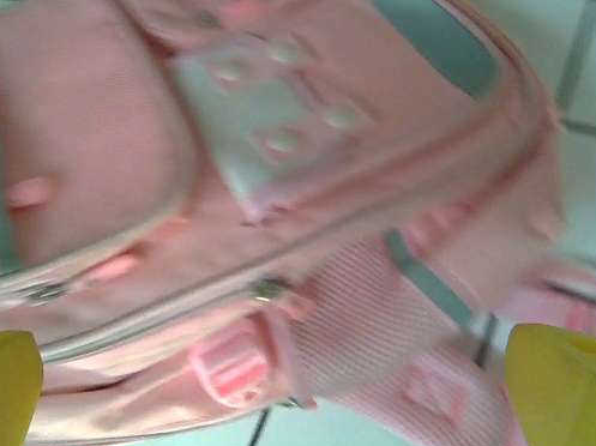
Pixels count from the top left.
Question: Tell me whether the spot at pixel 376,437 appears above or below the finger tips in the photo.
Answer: below

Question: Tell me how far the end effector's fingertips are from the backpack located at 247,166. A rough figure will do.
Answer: 14 cm

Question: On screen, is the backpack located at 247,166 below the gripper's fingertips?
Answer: no

